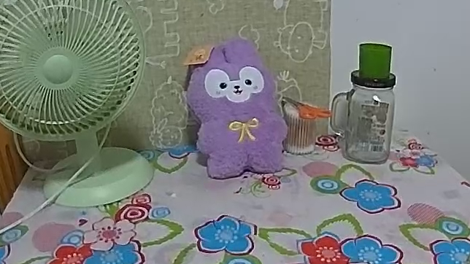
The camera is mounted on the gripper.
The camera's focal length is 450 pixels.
<question>To swap the purple plush rabbit and the green lid, which way should someone at the camera slide the green lid, right or left?</question>
<answer>left</answer>
<question>Wedging a spacer between the green desk fan and the green lid, should it be placed just right or left of the green lid in the image?</question>
<answer>left</answer>
<question>If you edit the photo so the purple plush rabbit and the green desk fan trade places, would the green desk fan then be on the left or right of the purple plush rabbit?</question>
<answer>right</answer>
